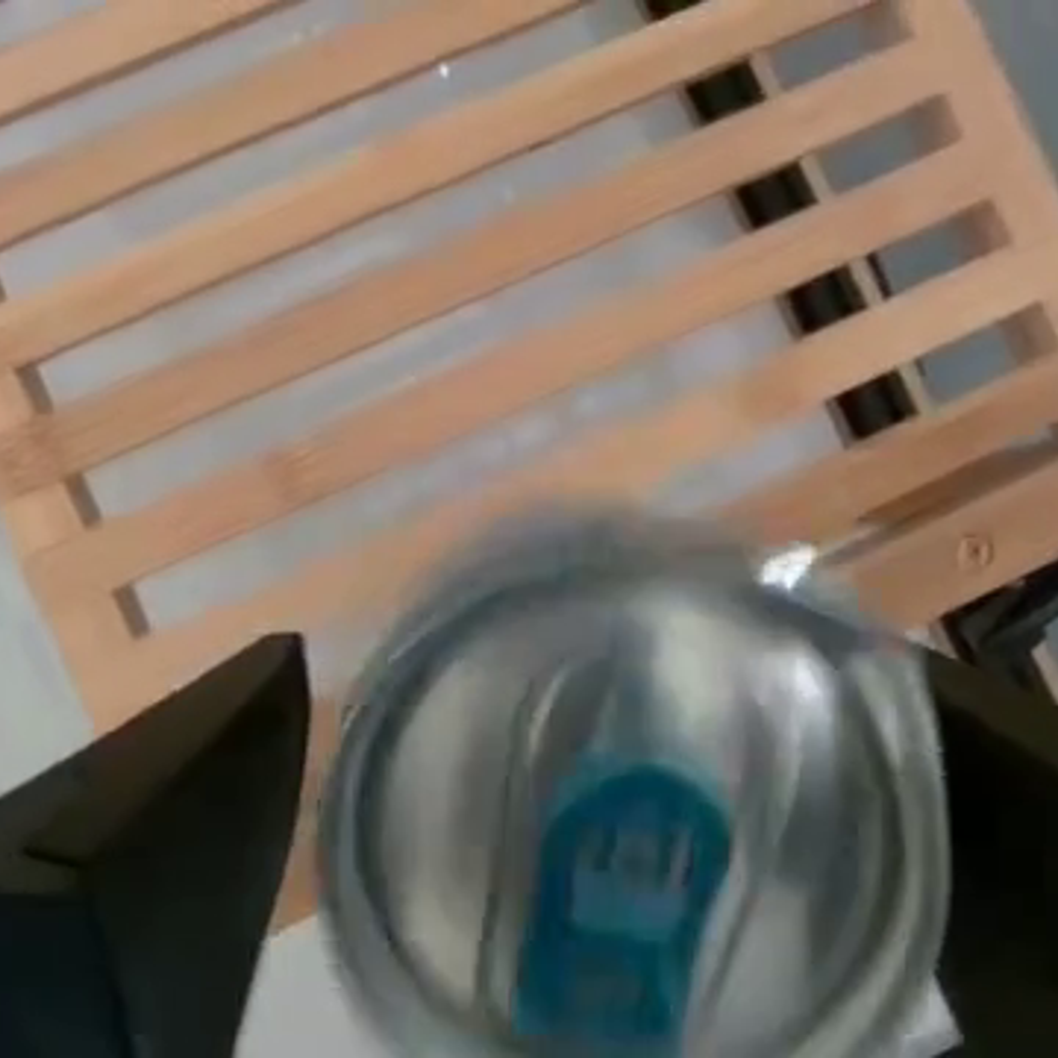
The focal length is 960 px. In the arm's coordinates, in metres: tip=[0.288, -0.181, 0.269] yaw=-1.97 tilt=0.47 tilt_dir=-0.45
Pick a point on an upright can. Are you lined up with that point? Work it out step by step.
Upright can: at (630, 780)
Where the gripper would land: (571, 688)
Error right in the picture ≈ 0.001 m
Error up in the picture ≈ -0.006 m
Picture right, in the arm's axes = (cos(yaw), sin(yaw)) = (cos(-1.97), sin(-1.97)) = (-0.389, -0.921)
Picture up, in the arm's axes = (-sin(yaw), cos(yaw)) = (0.921, -0.389)
Move = error right × picture right + error up × picture up = 0.001 × (-0.389, -0.921) + (-0.006) × (0.921, -0.389) = (-0.006, 0.001) m
New position = tip + move = (0.288, -0.181) + (-0.006, 0.001) = (0.282, -0.180) m
Length of the move = √((-0.006)² + 0.001²) = 0.006 m
Lined up (within 0.02 m)? 0.006 < 0.02, so yes
